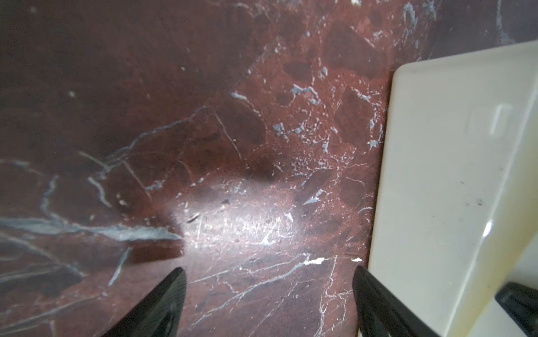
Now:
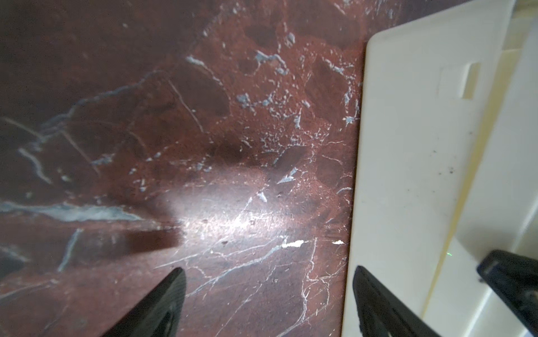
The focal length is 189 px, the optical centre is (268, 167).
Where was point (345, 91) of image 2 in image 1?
[370, 117]
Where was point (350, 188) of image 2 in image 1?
[370, 207]
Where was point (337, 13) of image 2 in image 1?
[367, 46]
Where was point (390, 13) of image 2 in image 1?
[416, 43]
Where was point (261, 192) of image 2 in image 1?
[289, 212]
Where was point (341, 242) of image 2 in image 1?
[360, 259]
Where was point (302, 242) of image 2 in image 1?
[323, 259]
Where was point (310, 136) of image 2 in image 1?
[336, 159]
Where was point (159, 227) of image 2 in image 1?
[196, 245]
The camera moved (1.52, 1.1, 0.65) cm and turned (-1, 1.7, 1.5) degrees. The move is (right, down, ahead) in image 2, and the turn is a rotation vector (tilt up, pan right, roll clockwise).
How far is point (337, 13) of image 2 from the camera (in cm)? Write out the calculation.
Same point in image 1: (367, 46)
Lens distortion: small, but non-square pixels can throw off triangulation
Estimated depth: about 11.0 cm
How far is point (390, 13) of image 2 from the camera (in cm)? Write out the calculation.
Same point in image 1: (416, 43)
Lens distortion: small, but non-square pixels can throw off triangulation
Estimated depth: about 12.6 cm
